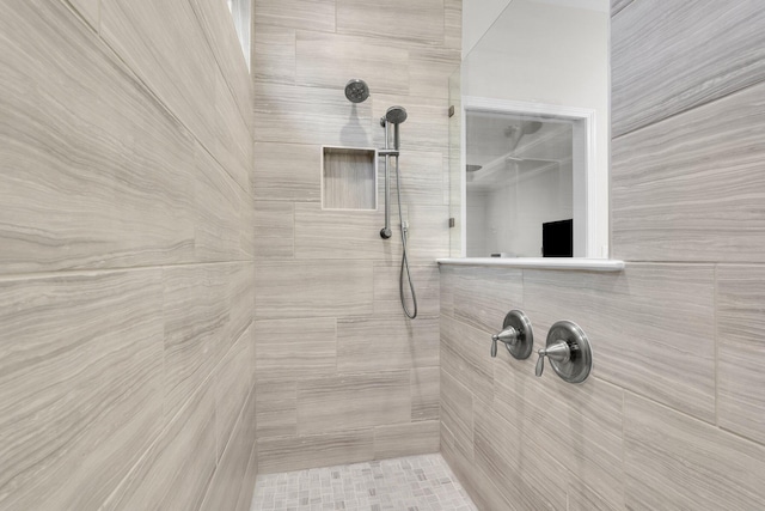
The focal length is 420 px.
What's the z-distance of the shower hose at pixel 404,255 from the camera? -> Approximately 2.06 metres.
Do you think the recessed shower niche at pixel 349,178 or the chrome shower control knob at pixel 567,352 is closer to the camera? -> The chrome shower control knob.
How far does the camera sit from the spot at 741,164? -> Approximately 0.84 metres.
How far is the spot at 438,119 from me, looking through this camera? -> Approximately 2.13 metres.
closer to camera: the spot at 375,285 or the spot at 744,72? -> The spot at 744,72.
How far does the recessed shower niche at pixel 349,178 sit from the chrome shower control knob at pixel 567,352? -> Approximately 1.31 metres.
